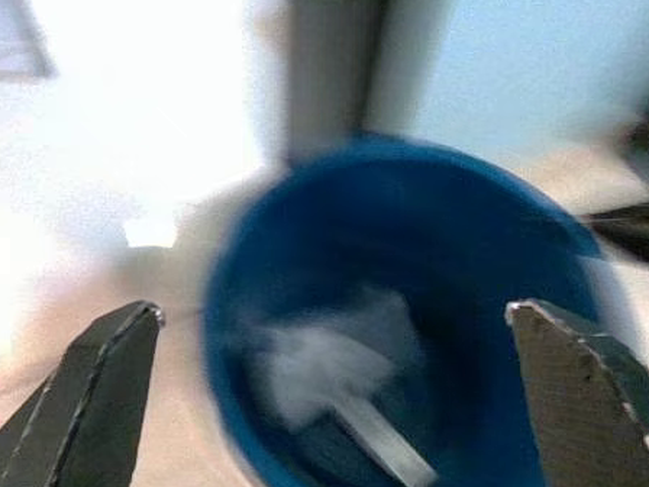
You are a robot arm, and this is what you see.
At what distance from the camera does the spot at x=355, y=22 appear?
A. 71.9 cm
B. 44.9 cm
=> B. 44.9 cm
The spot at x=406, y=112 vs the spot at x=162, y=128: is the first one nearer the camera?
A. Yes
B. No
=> A. Yes
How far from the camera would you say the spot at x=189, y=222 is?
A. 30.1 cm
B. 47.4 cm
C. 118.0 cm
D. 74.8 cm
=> D. 74.8 cm
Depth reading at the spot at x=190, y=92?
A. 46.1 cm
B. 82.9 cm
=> B. 82.9 cm
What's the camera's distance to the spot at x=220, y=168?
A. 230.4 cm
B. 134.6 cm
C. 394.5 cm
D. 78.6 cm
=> D. 78.6 cm
